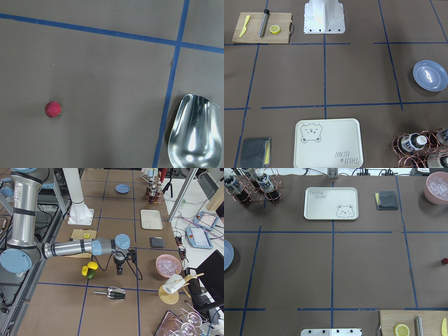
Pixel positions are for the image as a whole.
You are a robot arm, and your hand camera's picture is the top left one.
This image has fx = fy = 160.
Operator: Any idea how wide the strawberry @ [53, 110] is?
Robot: 3.1 cm.
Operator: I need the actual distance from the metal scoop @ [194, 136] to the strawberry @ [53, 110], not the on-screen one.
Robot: 27.4 cm.
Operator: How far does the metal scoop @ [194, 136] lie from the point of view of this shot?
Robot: 31.0 cm.
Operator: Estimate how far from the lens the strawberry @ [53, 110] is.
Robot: 31.1 cm.
